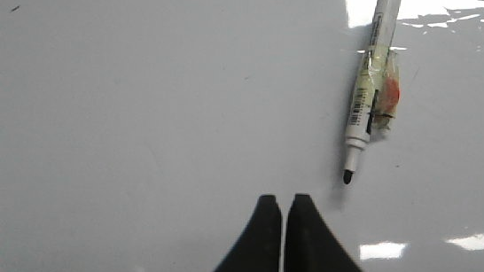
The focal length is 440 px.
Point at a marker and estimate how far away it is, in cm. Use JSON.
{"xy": [369, 84], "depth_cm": 26.2}
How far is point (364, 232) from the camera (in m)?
0.262
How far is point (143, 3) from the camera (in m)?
0.320
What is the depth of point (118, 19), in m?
0.317
